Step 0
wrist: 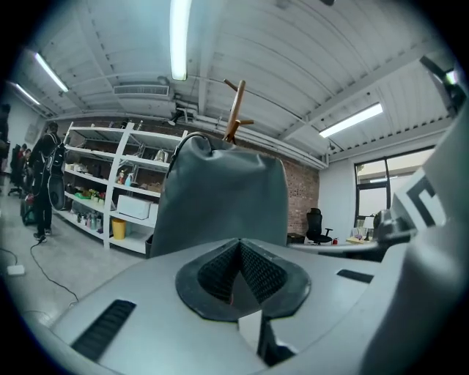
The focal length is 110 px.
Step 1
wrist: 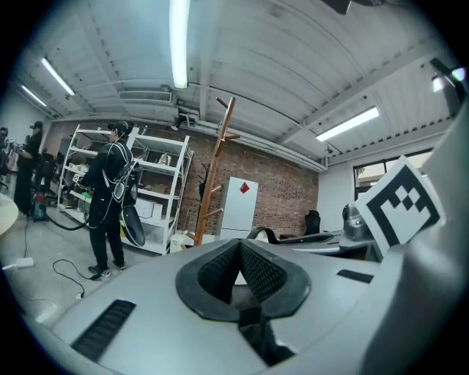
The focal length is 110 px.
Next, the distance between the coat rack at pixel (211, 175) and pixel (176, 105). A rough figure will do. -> Roughly 218 centimeters.
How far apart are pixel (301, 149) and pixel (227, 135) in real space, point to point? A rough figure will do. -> Roughly 208 centimeters.
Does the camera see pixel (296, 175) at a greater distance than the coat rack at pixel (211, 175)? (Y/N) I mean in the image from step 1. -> Y.
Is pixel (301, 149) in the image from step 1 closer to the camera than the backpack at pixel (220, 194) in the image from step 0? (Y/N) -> N.
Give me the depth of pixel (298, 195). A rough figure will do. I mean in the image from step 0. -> Roughly 271 centimeters.
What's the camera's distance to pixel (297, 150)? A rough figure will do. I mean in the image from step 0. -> Roughly 234 centimeters.
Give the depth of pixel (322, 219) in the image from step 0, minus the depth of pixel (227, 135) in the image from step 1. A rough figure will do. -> 56 centimeters.
